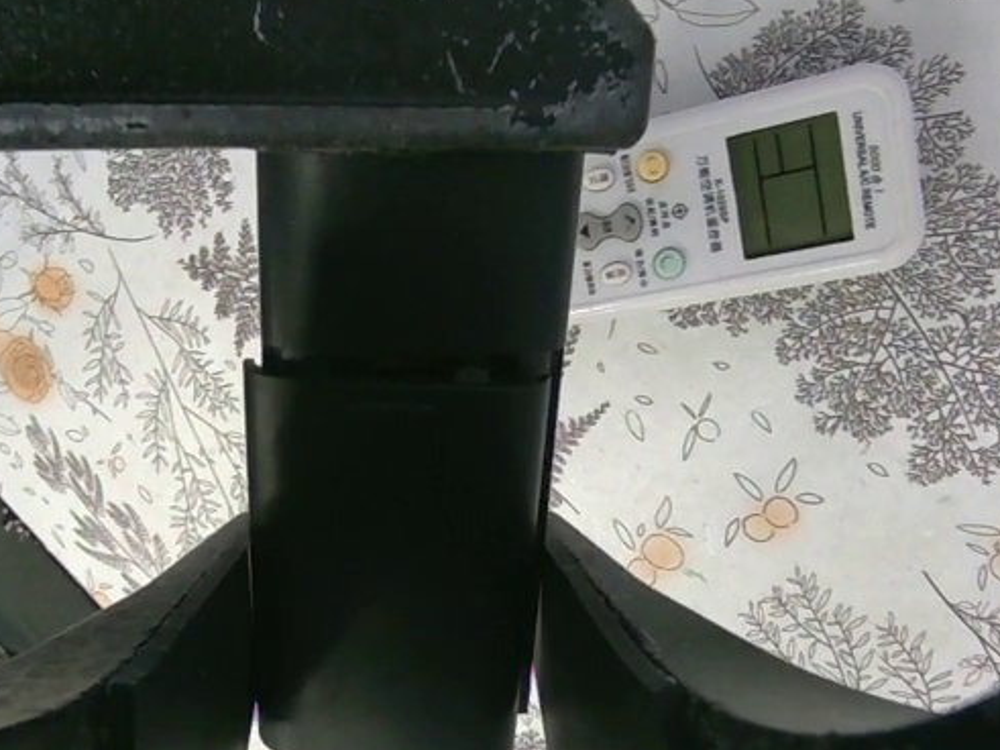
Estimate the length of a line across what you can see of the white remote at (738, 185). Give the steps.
Real size ≈ 4.8 cm
Edges: (724, 101), (756, 292)
Apparent size = √((756 − 724)² + (292 − 101)²) = 194 px
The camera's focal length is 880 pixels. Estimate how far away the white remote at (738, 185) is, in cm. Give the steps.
Distance = focal length × real size ÷ apparent size = 880 × 4.8 ÷ 194 = 21.8 cm
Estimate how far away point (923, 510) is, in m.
0.240
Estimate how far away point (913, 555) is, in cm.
24.4
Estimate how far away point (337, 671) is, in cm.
12.6
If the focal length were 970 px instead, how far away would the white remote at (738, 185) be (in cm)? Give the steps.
Distance = focal length × real size ÷ apparent size = 970 × 4.8 ÷ 194 = 24.0 cm
